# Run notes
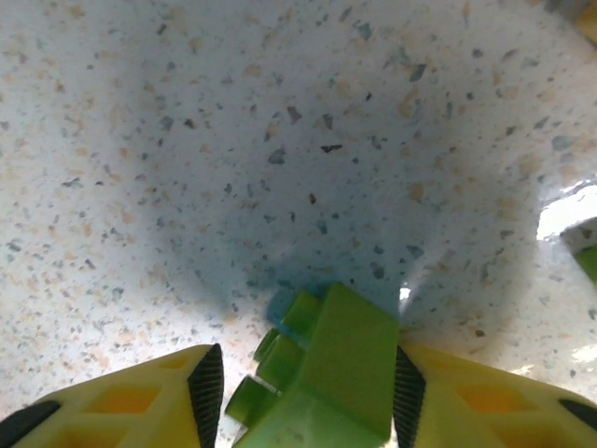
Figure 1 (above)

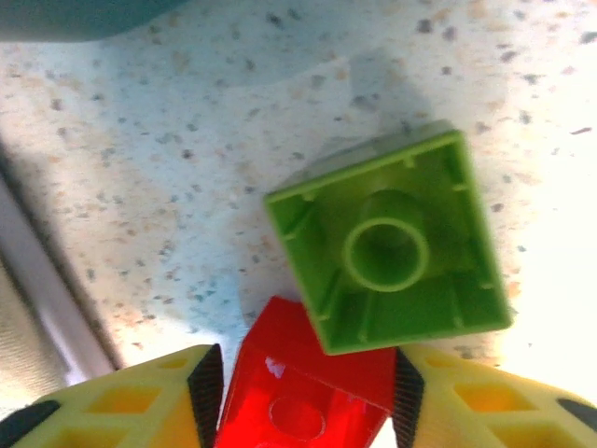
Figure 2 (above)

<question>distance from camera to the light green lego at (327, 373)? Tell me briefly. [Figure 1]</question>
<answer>About 6.6cm from the camera.</answer>
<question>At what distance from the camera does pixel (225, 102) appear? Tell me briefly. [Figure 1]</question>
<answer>Estimated at 7.6cm.</answer>
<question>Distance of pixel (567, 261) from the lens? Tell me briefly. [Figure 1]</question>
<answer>That's 7.1cm.</answer>
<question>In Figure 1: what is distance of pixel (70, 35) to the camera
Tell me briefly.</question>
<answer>Maybe 7.9cm.</answer>
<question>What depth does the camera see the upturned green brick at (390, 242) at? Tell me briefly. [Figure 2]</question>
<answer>That's 6.7cm.</answer>
